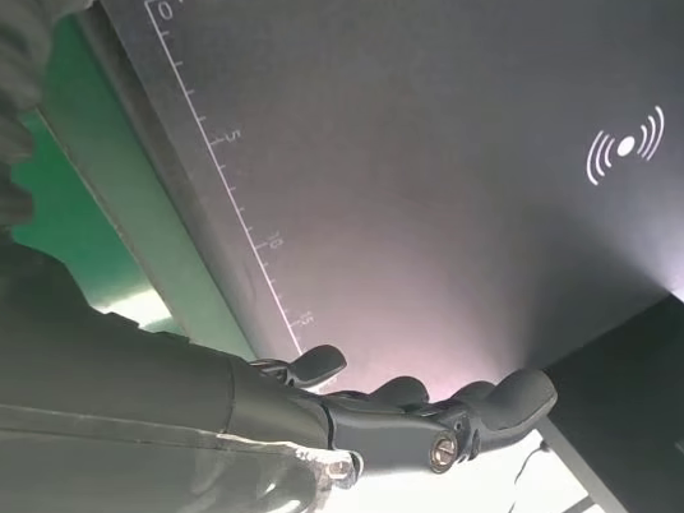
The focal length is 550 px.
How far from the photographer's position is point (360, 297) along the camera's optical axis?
27.7 centimetres

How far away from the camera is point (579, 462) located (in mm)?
341

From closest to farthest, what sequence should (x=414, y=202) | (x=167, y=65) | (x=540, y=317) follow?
(x=167, y=65) → (x=414, y=202) → (x=540, y=317)

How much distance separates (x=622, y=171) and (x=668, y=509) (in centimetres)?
19.9

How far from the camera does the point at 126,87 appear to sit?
0.188 metres

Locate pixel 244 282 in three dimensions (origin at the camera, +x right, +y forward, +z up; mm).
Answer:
(-42, 248, -11)

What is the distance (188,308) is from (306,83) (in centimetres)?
13.5

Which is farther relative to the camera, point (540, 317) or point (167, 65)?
point (540, 317)

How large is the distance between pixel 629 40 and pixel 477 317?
0.556 ft

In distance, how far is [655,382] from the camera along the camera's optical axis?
14.03 inches

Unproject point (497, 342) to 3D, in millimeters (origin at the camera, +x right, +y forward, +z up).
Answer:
(100, 345, -55)

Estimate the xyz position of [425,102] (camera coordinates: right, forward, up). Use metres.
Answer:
(0.036, 0.229, 0.065)

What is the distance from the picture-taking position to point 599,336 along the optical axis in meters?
0.393

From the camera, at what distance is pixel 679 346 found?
0.370m

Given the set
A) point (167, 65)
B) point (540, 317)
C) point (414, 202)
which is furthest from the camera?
point (540, 317)

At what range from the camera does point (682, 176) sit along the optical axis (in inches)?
12.97

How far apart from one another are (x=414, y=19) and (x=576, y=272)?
0.206m

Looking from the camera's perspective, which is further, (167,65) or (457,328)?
(457,328)

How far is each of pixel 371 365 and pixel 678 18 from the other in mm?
243

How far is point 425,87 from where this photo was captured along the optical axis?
0.225 m

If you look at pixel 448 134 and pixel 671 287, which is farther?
pixel 671 287

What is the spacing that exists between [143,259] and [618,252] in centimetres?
28.4

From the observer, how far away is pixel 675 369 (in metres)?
0.358
